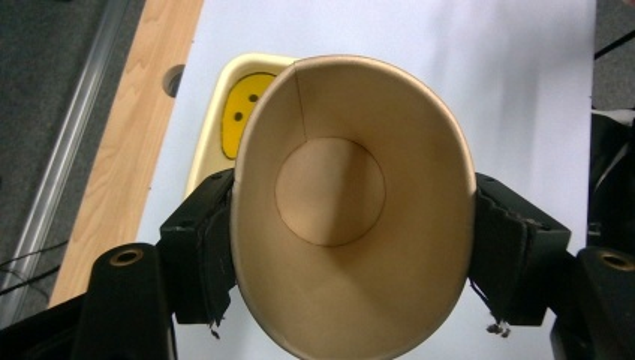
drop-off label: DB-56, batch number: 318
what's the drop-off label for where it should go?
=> the drop-off label is DB-56.
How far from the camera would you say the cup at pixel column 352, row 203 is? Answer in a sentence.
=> Judging by eye, the cup at pixel column 352, row 203 is 6.2 inches from the camera.
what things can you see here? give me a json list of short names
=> ["cup", "gripper fingers", "cream tray", "yellow piece with dark holes", "white table surface", "wooden edge", "cables", "grey floor"]
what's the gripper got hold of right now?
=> it's holding a tan cup between its two black fingers.
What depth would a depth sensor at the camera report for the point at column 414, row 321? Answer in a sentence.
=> The picture puts the point at column 414, row 321 at a depth of 3.3 inches.
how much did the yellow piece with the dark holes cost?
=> i can't tell its price from a photo.
